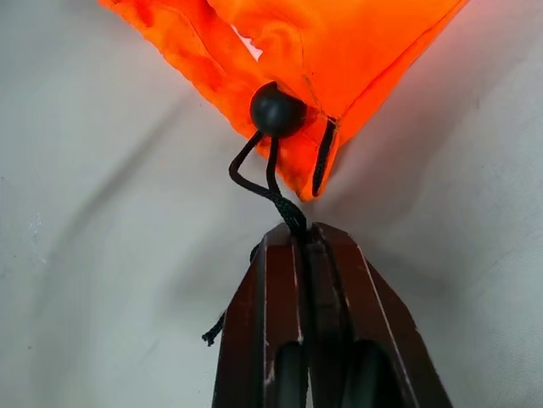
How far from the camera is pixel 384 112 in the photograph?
103mm

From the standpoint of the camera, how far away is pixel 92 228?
127mm

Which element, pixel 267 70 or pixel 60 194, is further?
pixel 60 194

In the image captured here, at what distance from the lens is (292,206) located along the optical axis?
90mm

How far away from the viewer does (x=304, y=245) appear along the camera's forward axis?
8.3cm

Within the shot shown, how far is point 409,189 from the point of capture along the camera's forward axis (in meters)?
0.096

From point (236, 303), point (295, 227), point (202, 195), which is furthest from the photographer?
point (202, 195)

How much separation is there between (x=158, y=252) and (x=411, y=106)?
95mm

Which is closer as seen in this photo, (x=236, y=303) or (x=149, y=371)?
(x=236, y=303)

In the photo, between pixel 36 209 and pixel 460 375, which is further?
pixel 36 209

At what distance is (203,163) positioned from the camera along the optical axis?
0.120 m

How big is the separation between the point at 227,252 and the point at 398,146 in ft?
0.203

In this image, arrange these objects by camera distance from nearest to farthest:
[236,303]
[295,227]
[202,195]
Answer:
1. [236,303]
2. [295,227]
3. [202,195]

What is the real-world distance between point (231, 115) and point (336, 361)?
0.275 feet

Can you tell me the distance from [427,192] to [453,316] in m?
0.034

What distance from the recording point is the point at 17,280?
13.1 centimetres

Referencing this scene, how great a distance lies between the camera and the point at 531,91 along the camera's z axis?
3.73 inches

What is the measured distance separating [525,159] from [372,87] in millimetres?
47

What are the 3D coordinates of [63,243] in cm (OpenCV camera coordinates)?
(-8.0, 1.6, 12.9)

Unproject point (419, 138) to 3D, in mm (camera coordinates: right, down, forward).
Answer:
(45, -19, 99)

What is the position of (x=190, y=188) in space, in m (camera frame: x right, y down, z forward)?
(-0.027, -0.005, 0.119)

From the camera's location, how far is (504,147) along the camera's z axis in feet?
0.305

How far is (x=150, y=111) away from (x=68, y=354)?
0.309 feet
